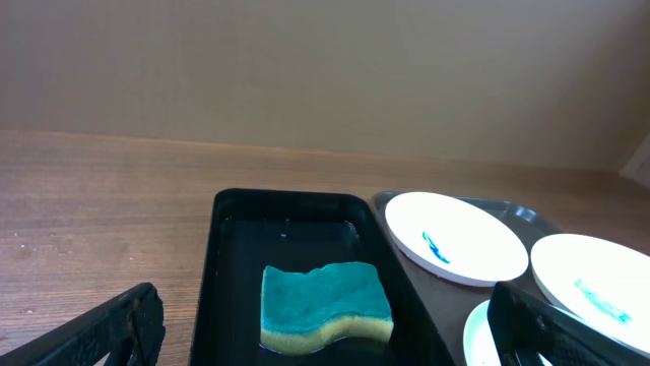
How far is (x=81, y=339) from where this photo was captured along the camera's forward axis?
0.215 ft

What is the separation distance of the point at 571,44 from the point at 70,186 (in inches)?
35.08

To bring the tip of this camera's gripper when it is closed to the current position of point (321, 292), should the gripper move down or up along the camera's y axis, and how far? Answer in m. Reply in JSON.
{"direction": "down", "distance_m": 0.061}

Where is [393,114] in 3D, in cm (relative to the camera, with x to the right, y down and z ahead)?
(13.2, -13.5, 64.4)

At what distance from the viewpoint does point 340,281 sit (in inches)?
11.95

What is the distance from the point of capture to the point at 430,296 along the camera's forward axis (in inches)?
13.77

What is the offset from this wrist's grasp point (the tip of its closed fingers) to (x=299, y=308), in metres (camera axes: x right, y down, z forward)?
(-0.021, 0.068, 0.174)

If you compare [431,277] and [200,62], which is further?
[200,62]

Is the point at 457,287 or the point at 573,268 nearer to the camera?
the point at 457,287

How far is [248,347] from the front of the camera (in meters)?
0.264

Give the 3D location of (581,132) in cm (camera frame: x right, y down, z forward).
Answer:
(61.5, -12.3, 78.5)

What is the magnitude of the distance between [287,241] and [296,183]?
144 millimetres

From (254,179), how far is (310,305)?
10.53 inches

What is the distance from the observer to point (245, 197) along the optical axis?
0.395 meters

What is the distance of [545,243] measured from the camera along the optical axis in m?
0.441

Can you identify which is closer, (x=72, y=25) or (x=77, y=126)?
(x=72, y=25)

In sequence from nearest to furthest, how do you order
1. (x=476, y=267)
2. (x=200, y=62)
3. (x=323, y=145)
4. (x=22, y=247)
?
1. (x=22, y=247)
2. (x=476, y=267)
3. (x=200, y=62)
4. (x=323, y=145)

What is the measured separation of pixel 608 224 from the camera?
59.2 cm

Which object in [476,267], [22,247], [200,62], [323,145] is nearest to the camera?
[22,247]

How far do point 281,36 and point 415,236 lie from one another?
0.370 meters

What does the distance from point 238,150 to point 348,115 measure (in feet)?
0.704

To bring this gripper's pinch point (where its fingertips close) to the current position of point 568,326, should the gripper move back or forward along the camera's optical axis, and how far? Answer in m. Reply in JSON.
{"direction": "back", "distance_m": 0.028}

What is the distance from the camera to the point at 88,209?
37.2 cm

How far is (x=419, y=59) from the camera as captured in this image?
0.598 meters

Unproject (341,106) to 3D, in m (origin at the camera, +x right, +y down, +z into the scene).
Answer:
(0.029, -0.143, 0.611)

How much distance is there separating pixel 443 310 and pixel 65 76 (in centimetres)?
60.1

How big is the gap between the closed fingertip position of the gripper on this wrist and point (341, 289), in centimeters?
21.0
